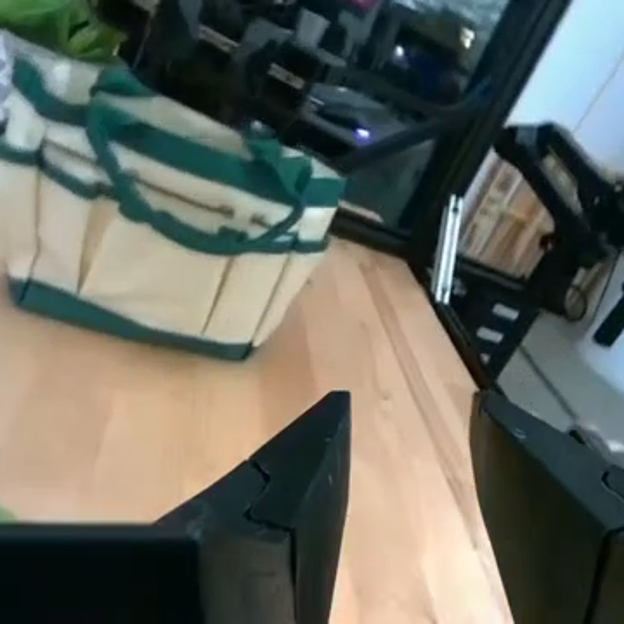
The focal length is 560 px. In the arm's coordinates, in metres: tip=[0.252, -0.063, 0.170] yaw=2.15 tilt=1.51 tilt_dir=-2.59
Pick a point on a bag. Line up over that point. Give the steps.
Bag: pixel (153, 234)
Spot straight below the gripper: below the image
Gap right in the image ~ -0.106 m
Gap up in the image ~ 0.232 m
Image right, in the arm's axes = (cos(yaw), sin(yaw)) = (cos(2.15), sin(2.15)) = (-0.547, 0.837)
Image up, in the arm's axes = (-sin(yaw), cos(yaw)) = (-0.837, -0.547)
Move = gap right * image right + gap up * image up = -0.106 * (-0.547, 0.837) + 0.232 * (-0.837, -0.547) = (-0.136, -0.216) m
Goal = tip + move = (0.252, -0.063) + (-0.136, -0.216) = (0.116, -0.279) m
Distance to move = sqrt((-0.136)**2 + (-0.216)**2) = 0.255 m
Lined up to begin with (within 0.02 m)? 0.255 >= 0.02, so no
